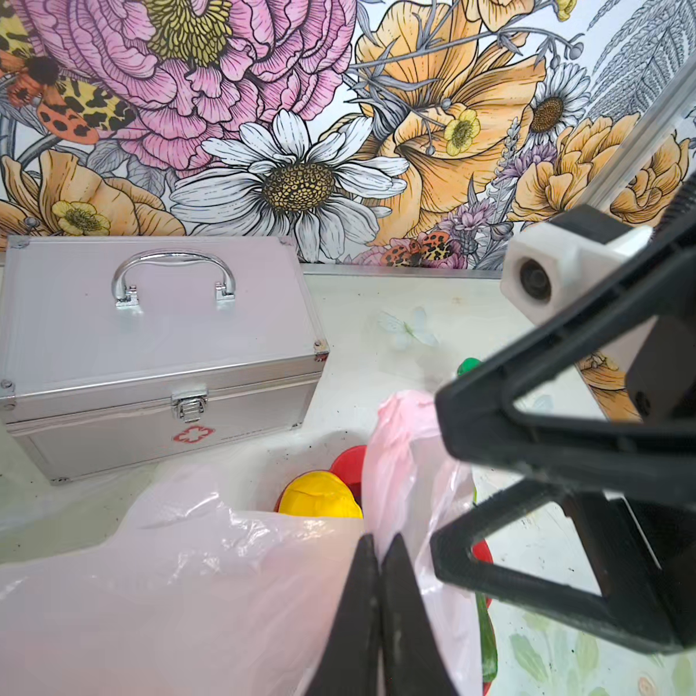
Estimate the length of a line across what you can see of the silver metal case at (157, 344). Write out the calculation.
Actual span ~ 21.0 cm
Opposite edges: (157, 237), (157, 459)
Span in pixels = 459 - 237 = 222 px
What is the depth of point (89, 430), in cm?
33.1
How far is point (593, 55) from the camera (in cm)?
55.7
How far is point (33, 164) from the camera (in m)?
0.444
